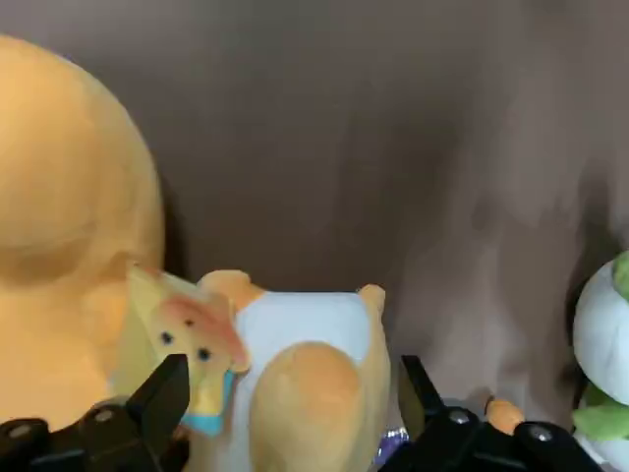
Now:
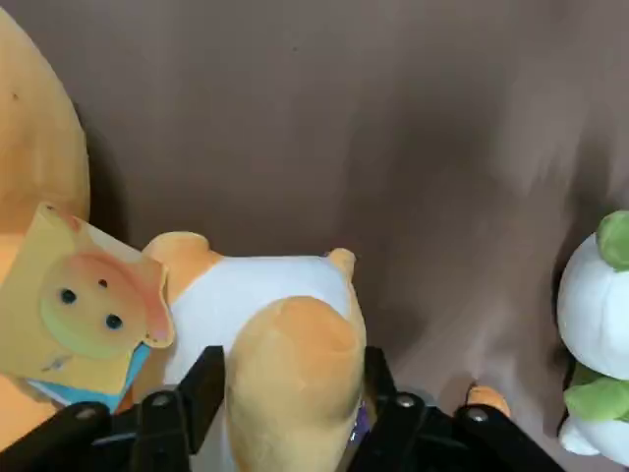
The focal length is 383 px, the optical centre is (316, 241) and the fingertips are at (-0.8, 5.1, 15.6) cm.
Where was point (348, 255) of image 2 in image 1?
[378, 290]
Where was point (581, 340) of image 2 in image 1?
[595, 364]
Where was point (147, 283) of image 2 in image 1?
[221, 317]
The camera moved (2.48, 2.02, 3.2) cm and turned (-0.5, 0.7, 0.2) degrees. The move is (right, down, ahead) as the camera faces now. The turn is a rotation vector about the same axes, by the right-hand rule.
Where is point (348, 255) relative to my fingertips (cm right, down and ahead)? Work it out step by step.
Match in image 1: (378, 290)
Lens distortion: small
With the camera's turn undone = (378, 290) rotated by (0.5, -0.7, -0.2) degrees = (373, 286)
Parallax in y = 286 − 255 = 31 px
Pixels from centre = 286 − 241 = 45 px
Depth = (focal length × move down − pixels from centre × move ahead) ÷ parallax = (383 × 2.02 − 45 × 3.2) ÷ 31 = (773.66 − 144) ÷ 31 = 629.66 ÷ 31 = 20.3 cm
Right of the camera = (x − centre x) × depth ÷ focal length = (348 − 316) × 20.3 ÷ 383 = 1.7 cm
Down from the camera = (y − centre y) × depth ÷ focal length = (255 − 241) × 20.3 ÷ 383 = 0.7 cm
Offset = (right, down, depth) − fingertips = (1.7, 0.7, 20.3) − (-0.8, 5.1, 15.6) = (2.5, -4.4, 4.7) cm
Between the fingers? no
